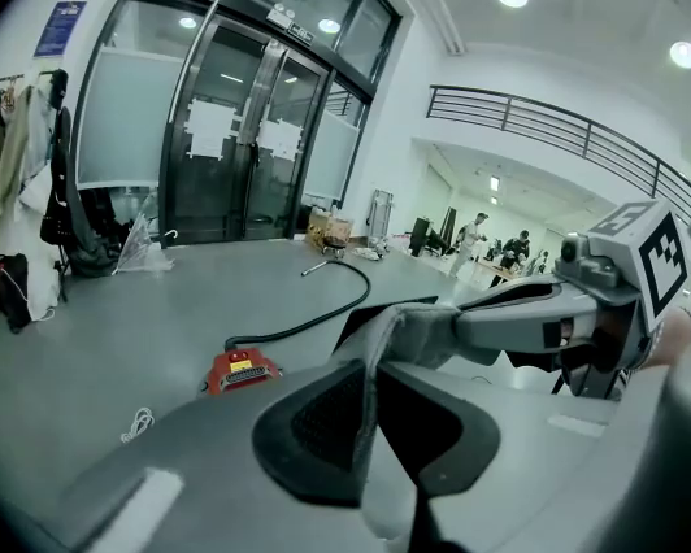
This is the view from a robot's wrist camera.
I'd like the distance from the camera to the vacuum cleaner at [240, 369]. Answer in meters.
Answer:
approximately 0.52m
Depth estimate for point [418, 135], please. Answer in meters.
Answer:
approximately 3.32m
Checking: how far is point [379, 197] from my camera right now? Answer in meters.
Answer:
approximately 3.46m
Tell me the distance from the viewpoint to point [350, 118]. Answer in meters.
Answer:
approximately 2.72m
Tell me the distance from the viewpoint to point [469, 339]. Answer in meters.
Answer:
approximately 0.12m
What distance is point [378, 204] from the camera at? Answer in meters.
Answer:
approximately 3.51m
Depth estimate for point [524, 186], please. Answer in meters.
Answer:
approximately 3.68m
